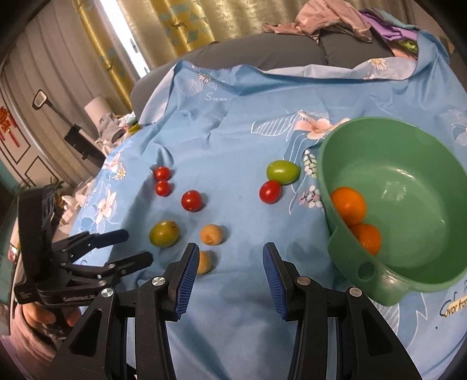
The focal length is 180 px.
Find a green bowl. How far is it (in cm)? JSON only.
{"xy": [370, 153], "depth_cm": 17.9}
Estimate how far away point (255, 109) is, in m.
0.397
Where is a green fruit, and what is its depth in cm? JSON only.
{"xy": [284, 172], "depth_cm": 21.9}
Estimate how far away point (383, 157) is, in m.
0.174
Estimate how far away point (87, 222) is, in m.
0.338
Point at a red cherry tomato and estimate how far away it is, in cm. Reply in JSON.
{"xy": [271, 189], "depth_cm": 21.5}
